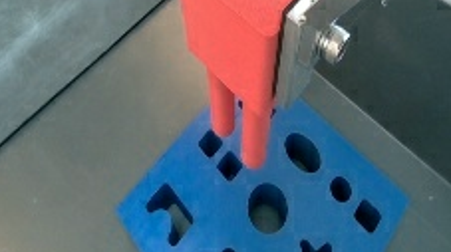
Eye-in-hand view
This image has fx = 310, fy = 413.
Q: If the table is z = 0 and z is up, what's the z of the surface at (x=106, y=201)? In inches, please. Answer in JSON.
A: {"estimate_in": 0.0}
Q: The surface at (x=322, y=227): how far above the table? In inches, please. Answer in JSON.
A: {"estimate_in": 1.9}
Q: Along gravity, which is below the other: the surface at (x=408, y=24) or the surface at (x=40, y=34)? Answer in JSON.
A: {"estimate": "surface at (x=40, y=34)"}
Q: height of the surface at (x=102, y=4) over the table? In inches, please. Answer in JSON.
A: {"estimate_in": 1.5}
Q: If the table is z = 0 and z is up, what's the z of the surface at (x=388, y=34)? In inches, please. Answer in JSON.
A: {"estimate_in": 4.0}
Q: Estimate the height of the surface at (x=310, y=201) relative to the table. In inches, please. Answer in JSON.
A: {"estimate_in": 1.9}
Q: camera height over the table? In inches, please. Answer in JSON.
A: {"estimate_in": 14.7}
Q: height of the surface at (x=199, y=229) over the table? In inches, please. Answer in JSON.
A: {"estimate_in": 1.9}
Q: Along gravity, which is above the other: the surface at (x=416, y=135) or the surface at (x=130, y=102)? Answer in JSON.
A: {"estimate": "surface at (x=416, y=135)"}
